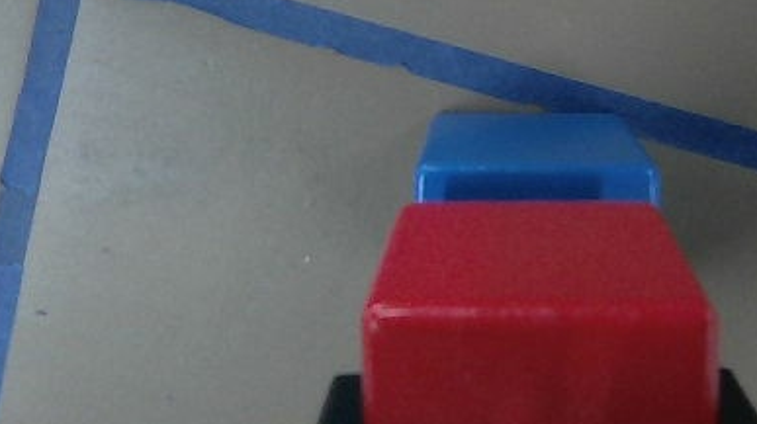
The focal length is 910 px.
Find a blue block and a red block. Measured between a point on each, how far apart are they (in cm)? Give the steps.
Blue block: at (482, 157), depth ≈ 18.9 cm
Red block: at (542, 333), depth ≈ 12.9 cm
Gap in the image plane ≈ 2.2 cm
Depth gap = 18.9 − 12.9 = 6.0 cm
Distance = √(gap in the image plane² + depth gap²) = √(2.2² + 6.0²) = 6.4 cm
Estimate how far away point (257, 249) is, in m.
0.240
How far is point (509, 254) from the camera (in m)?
0.146
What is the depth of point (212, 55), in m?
0.230
